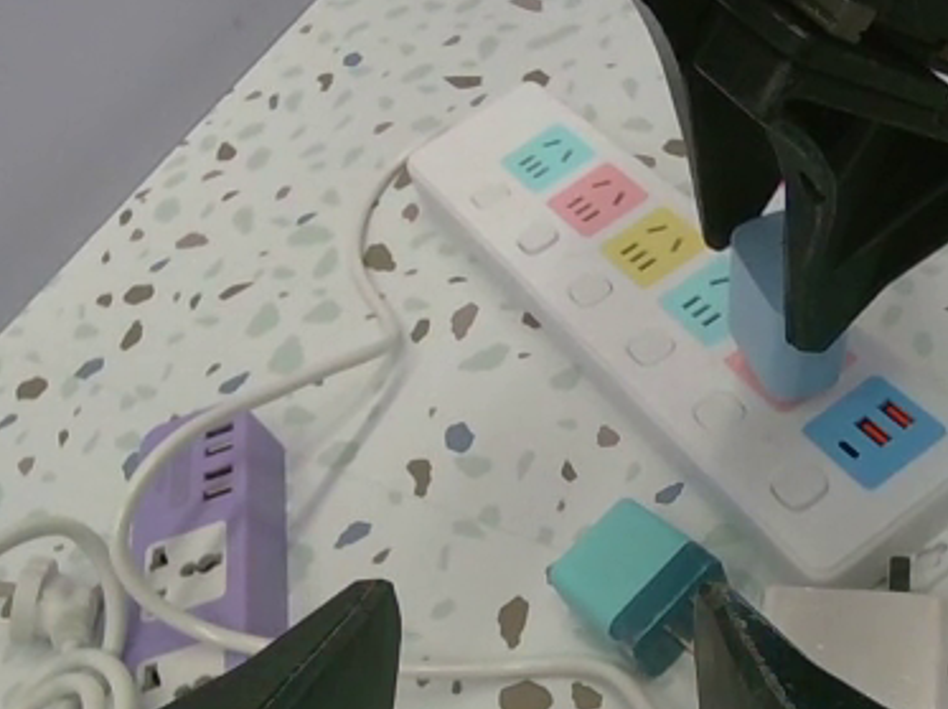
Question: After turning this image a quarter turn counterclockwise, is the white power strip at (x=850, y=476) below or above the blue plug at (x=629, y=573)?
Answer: above

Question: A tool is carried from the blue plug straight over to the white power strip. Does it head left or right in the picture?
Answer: right

